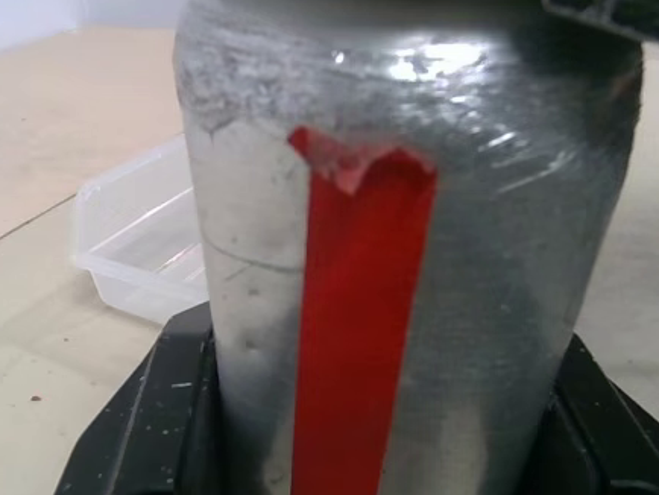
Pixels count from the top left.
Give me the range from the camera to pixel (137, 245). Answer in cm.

~25.1 cm.

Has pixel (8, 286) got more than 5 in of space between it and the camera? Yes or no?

Yes.

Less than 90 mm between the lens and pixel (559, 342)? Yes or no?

Yes.

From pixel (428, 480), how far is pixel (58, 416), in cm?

~15.0 cm.

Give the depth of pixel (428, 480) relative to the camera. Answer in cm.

~6.5 cm.

